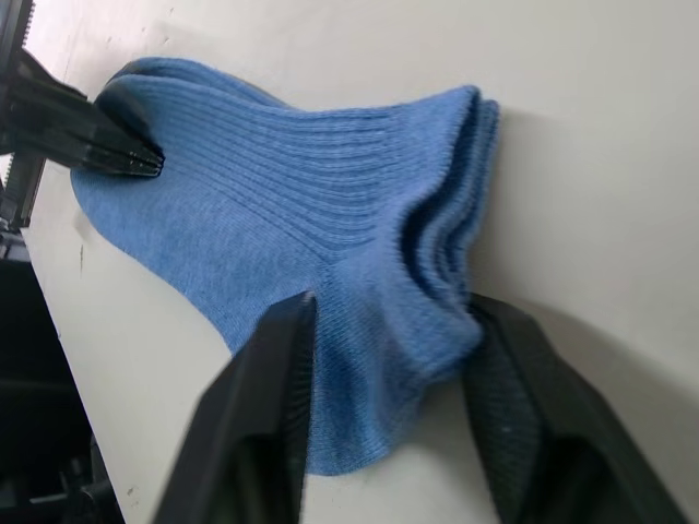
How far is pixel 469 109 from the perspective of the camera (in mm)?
90

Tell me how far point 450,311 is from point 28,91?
0.220m

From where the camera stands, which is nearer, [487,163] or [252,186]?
[487,163]

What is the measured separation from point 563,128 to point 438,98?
2.9cm

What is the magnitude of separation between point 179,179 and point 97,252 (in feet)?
0.389

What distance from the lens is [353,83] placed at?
0.474 feet

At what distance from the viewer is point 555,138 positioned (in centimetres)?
9.6

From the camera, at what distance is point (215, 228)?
0.477 feet

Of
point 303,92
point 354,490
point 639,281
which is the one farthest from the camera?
point 303,92

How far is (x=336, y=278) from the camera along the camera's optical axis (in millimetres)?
107

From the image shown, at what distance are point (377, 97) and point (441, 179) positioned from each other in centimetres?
6.2

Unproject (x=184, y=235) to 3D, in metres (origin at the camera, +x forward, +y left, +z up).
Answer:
(0.156, 0.060, 0.009)

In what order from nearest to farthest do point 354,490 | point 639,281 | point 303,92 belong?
point 639,281 < point 354,490 < point 303,92

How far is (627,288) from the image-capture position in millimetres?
84

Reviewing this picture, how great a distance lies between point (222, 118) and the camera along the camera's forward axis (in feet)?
0.493

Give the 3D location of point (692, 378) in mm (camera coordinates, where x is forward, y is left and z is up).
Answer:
(77, -63, -21)

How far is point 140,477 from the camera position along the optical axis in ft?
0.576

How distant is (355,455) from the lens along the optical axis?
96 mm

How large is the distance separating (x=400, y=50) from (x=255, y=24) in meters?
0.090

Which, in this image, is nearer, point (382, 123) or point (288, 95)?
point (382, 123)

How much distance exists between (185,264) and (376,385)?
9.3 cm

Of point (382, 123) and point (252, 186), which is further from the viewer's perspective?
point (252, 186)

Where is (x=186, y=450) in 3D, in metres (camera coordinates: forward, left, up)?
(0.060, 0.023, -0.027)
